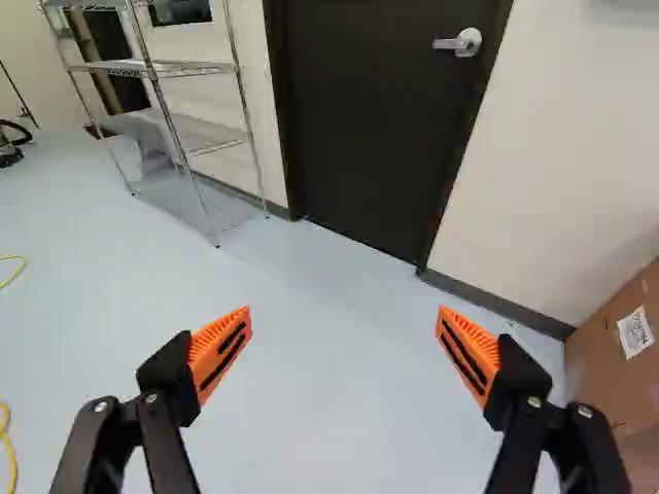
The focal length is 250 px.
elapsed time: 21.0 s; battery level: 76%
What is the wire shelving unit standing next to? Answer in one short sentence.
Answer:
The wire shelving unit is against the wall, to the left of the dark door.
i need the depth for the floor @ 330,390
No need to be exact. Don't use digits.
Answer:
eighty-five centimetres
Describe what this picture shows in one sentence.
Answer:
Two orange-tipped gripper fingers reach out over a pale floor in a room with a dark door, a metal wire shelf and a cardboard box.
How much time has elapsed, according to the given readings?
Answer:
21.0 s
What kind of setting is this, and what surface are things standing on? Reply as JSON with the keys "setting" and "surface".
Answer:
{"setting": "indoor room", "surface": "pale smooth floor"}
Give me the range from the camera to the surface at 302,167. No need to be exact. Don't use digits.
Answer:
one hundred forty-four centimetres
